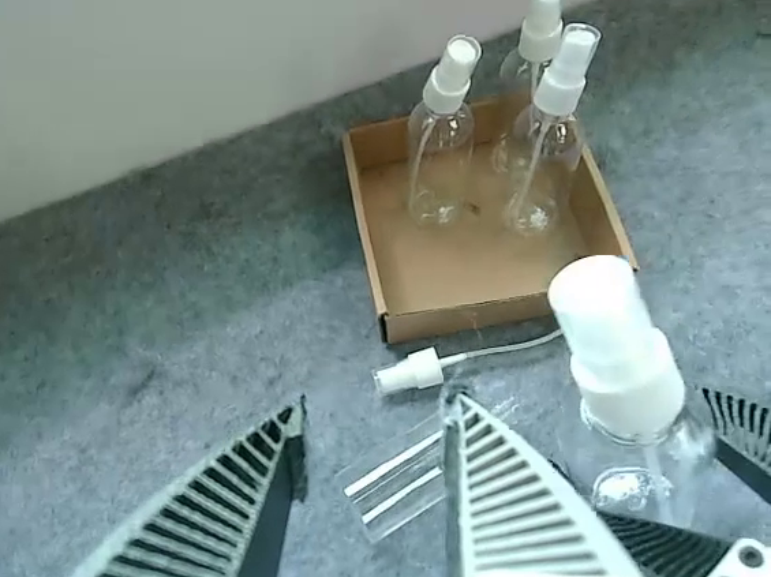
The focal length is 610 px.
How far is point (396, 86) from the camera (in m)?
0.49
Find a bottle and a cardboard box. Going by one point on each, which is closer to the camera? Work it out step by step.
Bottle: pixel (441, 119), depth ≈ 36.4 cm
Cardboard box: pixel (468, 273), depth ≈ 40.7 cm
Compare the depths: 36.4 < 40.7
Closer to the camera: bottle
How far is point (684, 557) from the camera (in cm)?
16.5
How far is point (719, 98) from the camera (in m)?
0.43
